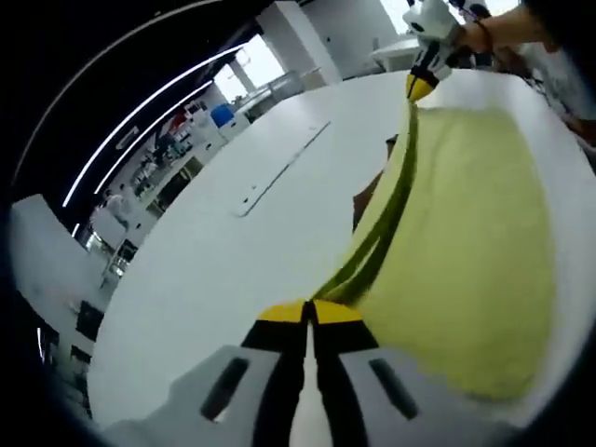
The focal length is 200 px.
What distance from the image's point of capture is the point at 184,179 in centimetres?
267.5

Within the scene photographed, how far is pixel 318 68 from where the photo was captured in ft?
9.59

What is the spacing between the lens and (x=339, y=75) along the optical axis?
3550 mm

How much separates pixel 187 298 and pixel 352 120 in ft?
1.47

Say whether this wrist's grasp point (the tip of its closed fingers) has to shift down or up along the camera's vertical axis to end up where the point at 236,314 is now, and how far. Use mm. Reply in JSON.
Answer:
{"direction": "down", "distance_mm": 52}

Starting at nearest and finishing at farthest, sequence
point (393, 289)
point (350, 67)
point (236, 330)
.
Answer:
1. point (393, 289)
2. point (236, 330)
3. point (350, 67)

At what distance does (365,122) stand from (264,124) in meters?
0.53

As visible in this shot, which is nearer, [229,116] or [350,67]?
[229,116]

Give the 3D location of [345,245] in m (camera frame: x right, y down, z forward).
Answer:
(0.036, 0.024, 0.185)

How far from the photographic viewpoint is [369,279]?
5.65 inches

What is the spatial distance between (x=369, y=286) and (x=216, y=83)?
7446mm

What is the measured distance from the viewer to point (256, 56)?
3.99 metres

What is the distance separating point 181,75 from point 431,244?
5.51 meters

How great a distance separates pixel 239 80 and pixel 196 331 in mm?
6748

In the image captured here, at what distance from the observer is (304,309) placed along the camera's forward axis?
9.8cm

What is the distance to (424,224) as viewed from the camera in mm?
150

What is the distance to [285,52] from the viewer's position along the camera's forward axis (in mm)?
3081

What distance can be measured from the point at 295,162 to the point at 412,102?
24.3 cm

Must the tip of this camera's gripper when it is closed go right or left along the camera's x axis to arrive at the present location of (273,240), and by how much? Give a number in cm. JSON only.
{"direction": "left", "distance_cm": 3.9}

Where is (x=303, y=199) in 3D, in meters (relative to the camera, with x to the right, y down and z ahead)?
(-0.005, -0.028, 0.264)

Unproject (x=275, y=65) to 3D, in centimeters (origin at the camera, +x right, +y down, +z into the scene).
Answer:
(-86.1, -419.1, 405.6)

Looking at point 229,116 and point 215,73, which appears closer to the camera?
point 229,116

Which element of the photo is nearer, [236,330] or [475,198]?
[475,198]

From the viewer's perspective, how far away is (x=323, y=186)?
10.29 inches

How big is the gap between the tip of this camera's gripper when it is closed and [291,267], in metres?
0.07

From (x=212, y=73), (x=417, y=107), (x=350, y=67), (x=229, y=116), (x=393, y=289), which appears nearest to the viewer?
(x=393, y=289)

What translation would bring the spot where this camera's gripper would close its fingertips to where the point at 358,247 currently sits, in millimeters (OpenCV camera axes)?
(44, -29, 28)
